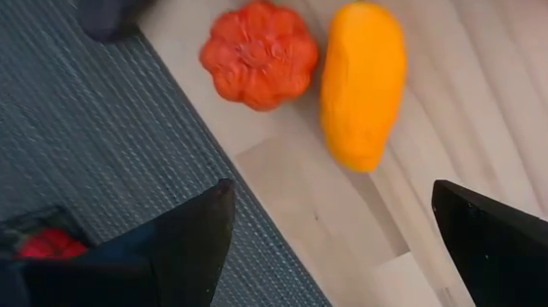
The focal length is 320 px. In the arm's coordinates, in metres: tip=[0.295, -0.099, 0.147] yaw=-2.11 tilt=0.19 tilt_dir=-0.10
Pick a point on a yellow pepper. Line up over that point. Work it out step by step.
Yellow pepper: pixel (362, 81)
Spot straight below the gripper: (338, 134)
Offset right in the picture ≈ 0.015 m
Offset up in the picture ≈ 0.037 m
Picture right, in the arm's axes = (cos(yaw), sin(yaw)) = (cos(-2.11), sin(-2.11)) = (-0.513, -0.858)
Picture up, in the arm's axes = (-sin(yaw), cos(yaw)) = (0.858, -0.513)
Move = offset right × picture right + offset up × picture up = 0.015 × (-0.513, -0.858) + 0.037 × (0.858, -0.513) = (0.024, -0.032) m
Target = tip + move = (0.295, -0.099) + (0.024, -0.032) = (0.319, -0.131) m
Length of the move = √(0.024² + (-0.032)²) = 0.040 m
Lined up before moving (within 0.02 m)? 0.040 ≥ 0.02, so no
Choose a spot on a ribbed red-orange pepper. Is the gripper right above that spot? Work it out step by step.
Ribbed red-orange pepper: pixel (258, 53)
Spot straight below the gripper: (338, 134)
Offset right in the picture ≈ -0.051 m
Offset up in the picture ≈ 0.054 m
Picture right, in the arm's axes = (cos(yaw), sin(yaw)) = (cos(-2.11), sin(-2.11)) = (-0.513, -0.858)
Picture up, in the arm's axes = (-sin(yaw), cos(yaw)) = (0.858, -0.513)
Move = offset right × picture right + offset up × picture up = -0.051 × (-0.513, -0.858) + 0.054 × (0.858, -0.513) = (0.072, 0.016) m
Target = tip + move = (0.295, -0.099) + (0.072, 0.016) = (0.367, -0.083) m
Length of the move = √(0.072² + 0.016²) = 0.074 m
Lined up (within 0.02 m)? 0.074 ≥ 0.02, so no
